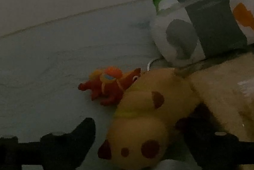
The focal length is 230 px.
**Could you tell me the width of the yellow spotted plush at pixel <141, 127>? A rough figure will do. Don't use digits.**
Four centimetres.

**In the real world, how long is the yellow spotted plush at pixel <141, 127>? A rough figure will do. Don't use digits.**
Seven centimetres.

